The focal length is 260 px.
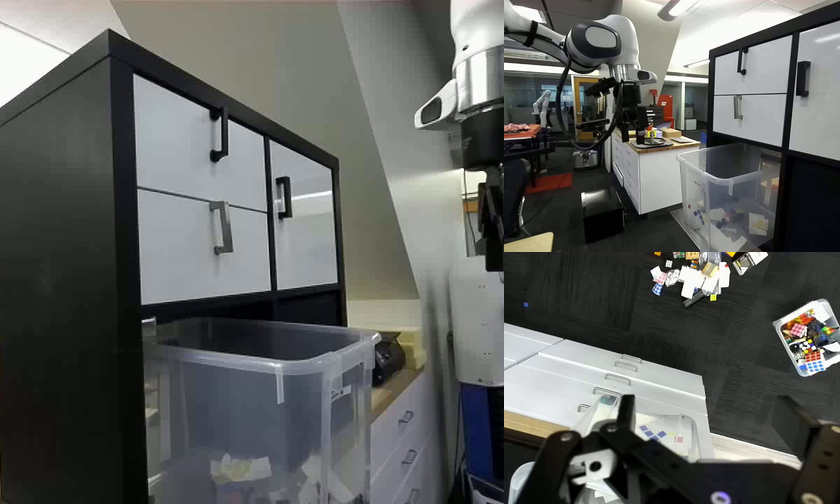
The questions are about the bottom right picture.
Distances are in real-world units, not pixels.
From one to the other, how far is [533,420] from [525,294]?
1.017 metres

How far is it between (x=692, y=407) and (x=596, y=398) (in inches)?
14.87

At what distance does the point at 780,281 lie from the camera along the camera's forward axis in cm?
131.7

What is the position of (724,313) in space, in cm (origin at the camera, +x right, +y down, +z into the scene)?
(28.0, -34.5, 138.5)

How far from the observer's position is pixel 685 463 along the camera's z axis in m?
0.088

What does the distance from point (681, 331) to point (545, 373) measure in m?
0.749

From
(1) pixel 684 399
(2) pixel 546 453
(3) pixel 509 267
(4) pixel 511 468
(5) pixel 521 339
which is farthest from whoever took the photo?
(3) pixel 509 267

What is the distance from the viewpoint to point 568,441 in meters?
0.101

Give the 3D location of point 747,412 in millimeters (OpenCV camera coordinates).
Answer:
(455, 207, 1586)

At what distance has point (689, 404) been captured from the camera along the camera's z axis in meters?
1.047

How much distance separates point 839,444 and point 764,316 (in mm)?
1389

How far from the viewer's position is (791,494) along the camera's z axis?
7.6 cm

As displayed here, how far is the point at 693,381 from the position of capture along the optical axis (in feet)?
4.249

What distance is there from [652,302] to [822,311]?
2.701 ft

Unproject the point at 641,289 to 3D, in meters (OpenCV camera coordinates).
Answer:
(-0.166, -0.473, 1.361)

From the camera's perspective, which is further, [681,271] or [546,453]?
[681,271]

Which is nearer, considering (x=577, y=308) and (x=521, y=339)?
(x=521, y=339)

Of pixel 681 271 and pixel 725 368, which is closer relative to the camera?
pixel 681 271

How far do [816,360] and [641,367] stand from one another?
33.83 inches

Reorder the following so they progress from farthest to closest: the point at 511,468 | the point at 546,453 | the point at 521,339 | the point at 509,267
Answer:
the point at 509,267 > the point at 521,339 > the point at 511,468 > the point at 546,453

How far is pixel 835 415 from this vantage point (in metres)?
1.562

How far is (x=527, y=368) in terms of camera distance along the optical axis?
97.2 cm

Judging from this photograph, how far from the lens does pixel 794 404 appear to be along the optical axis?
0.475 ft
